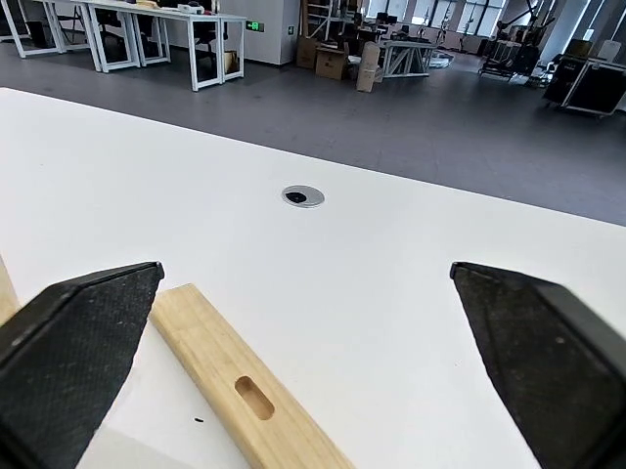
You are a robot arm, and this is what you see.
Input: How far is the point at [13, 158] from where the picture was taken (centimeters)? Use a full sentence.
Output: Looking through the camera, the point at [13, 158] is about 38.7 centimeters away.
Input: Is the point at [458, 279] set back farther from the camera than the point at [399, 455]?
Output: No.
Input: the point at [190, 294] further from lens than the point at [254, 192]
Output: No.
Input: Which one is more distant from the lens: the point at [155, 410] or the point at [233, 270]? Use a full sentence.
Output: Seen from the camera, of the point at [155, 410] and the point at [233, 270] the further one is the point at [233, 270].
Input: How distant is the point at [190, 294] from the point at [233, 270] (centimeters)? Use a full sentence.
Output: The 3D distance between the point at [233, 270] and the point at [190, 294] comes to 5.8 centimeters.
